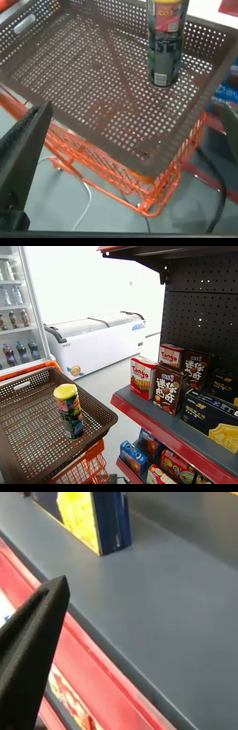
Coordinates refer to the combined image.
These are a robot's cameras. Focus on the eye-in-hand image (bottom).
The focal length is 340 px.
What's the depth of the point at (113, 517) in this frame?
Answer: 0.301m
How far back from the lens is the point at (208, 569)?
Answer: 0.294m
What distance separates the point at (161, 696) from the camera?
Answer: 0.204m
